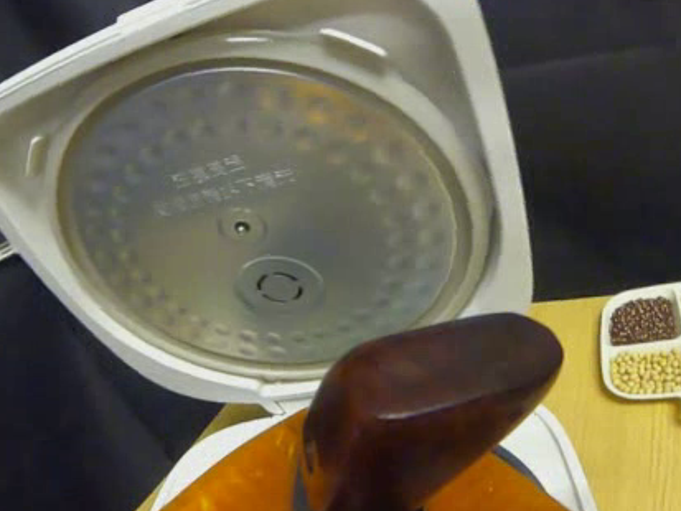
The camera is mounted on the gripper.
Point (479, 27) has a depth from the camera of 15 cm.
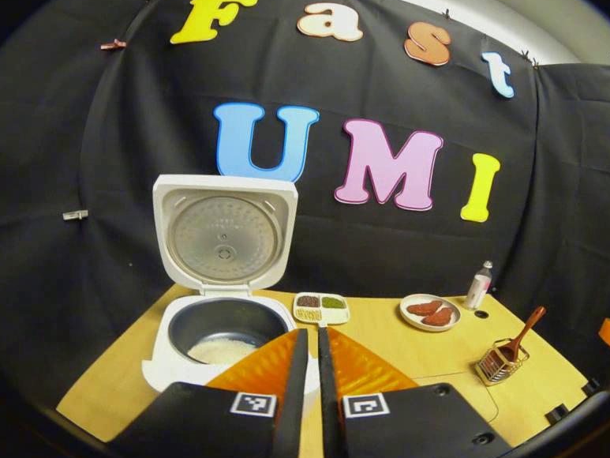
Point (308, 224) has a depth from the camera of 83 cm.
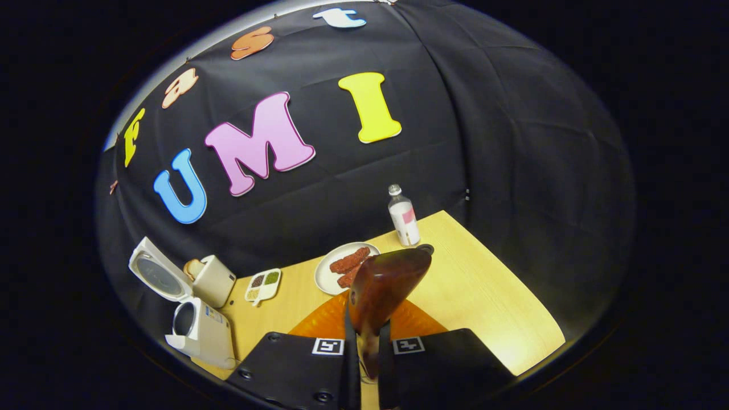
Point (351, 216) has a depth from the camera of 69 cm.
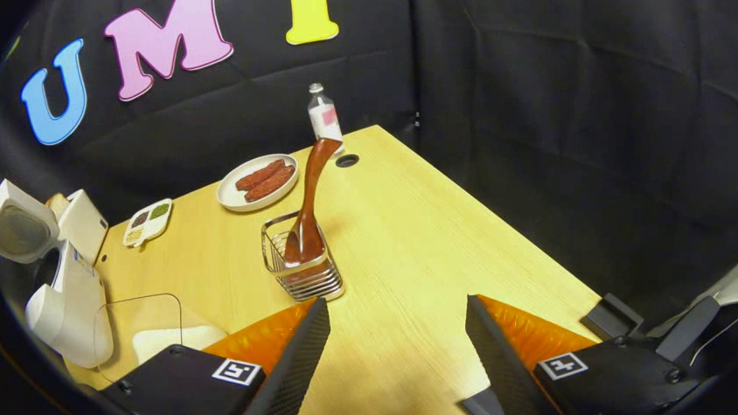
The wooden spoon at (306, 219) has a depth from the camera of 34 cm.
